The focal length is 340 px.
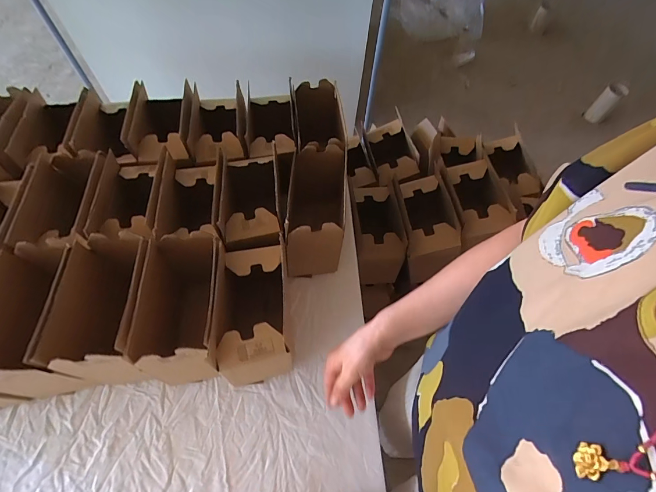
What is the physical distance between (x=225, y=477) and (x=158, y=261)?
14.27 inches

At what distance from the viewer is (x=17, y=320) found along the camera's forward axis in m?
0.529

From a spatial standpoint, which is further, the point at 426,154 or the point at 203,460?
the point at 426,154

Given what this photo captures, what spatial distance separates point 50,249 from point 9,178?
0.838 ft

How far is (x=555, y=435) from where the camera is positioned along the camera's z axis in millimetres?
199

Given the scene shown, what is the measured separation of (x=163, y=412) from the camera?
58.7cm

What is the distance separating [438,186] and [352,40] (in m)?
0.435

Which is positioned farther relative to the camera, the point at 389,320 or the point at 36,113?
the point at 36,113

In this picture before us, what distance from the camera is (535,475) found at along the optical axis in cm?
20.4

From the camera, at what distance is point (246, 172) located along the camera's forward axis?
70.5 centimetres

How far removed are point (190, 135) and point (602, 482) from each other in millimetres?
760

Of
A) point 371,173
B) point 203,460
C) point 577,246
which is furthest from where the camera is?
point 371,173

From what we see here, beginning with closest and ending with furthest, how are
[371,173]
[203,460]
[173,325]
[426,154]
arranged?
[203,460] < [173,325] < [371,173] < [426,154]

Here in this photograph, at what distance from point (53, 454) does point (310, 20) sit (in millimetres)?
808

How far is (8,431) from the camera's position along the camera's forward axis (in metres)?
0.564

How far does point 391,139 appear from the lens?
108.8cm

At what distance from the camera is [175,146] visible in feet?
2.328

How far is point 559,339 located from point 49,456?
0.734 meters

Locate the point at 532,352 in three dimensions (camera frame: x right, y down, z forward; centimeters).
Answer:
(13.7, 7.1, 22.9)

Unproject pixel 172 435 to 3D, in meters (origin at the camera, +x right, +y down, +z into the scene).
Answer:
(-0.259, 0.316, 0.569)

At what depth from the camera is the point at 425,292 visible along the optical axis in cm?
43.8

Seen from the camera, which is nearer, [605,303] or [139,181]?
[605,303]

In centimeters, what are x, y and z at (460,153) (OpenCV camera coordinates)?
(42.5, -29.8, 109.6)
